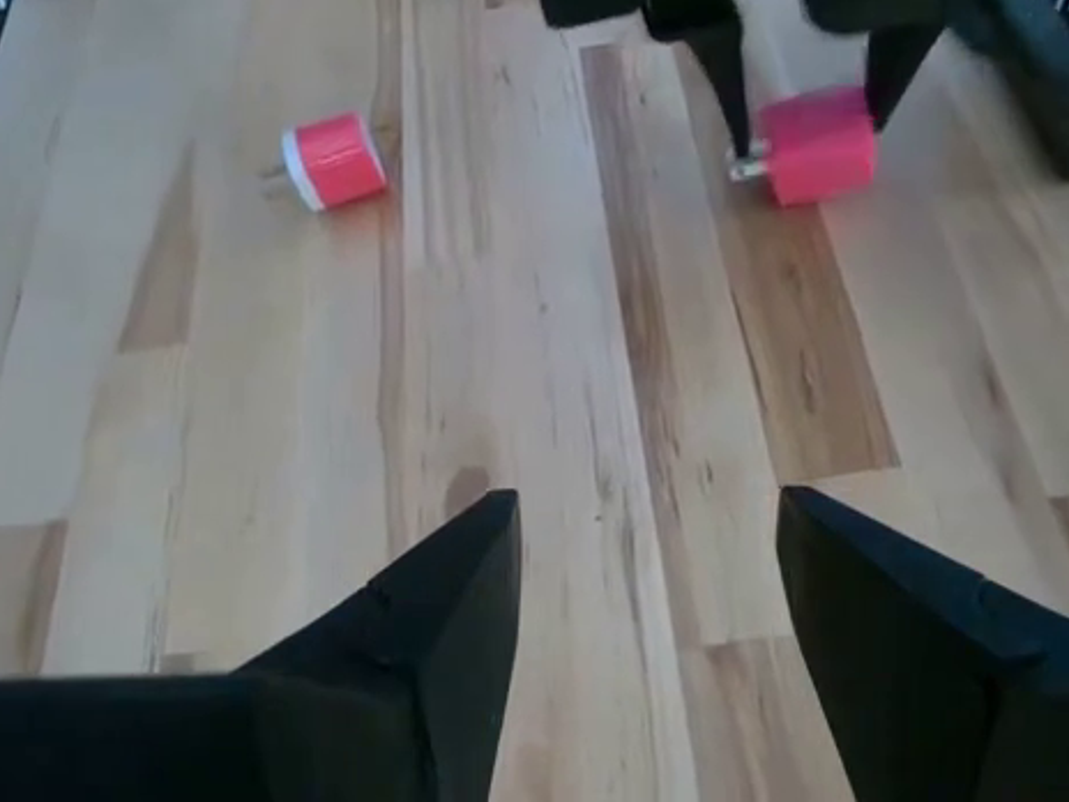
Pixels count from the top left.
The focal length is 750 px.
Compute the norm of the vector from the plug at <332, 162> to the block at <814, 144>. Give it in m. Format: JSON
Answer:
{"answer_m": 0.196}
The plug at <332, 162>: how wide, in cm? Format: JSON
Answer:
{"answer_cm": 3.5}
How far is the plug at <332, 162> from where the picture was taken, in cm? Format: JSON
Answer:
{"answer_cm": 31.4}
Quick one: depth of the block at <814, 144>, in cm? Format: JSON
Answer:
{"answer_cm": 28.3}
